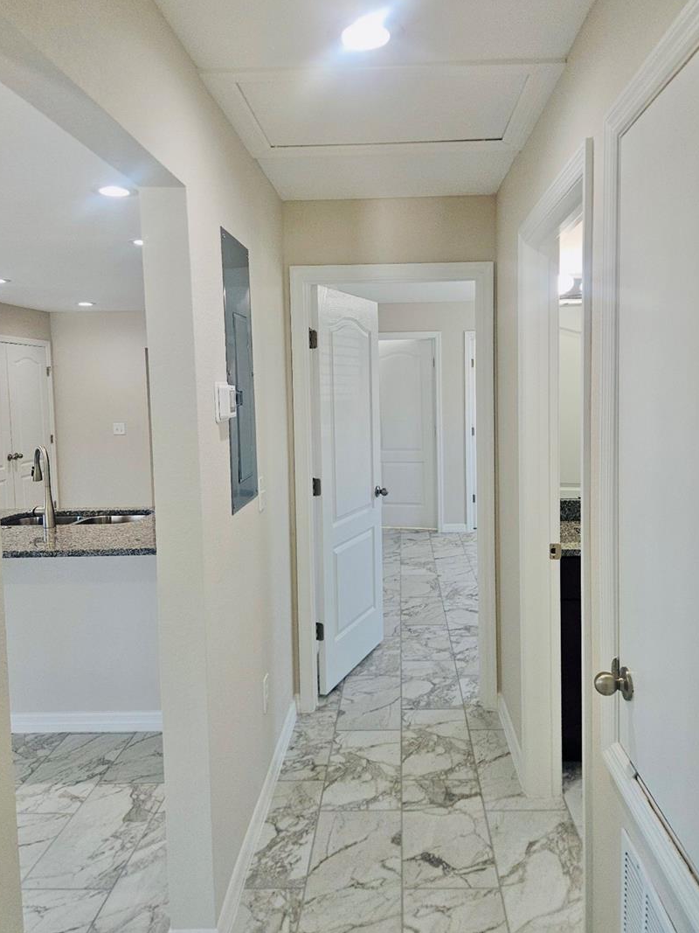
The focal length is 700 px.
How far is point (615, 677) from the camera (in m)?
1.378
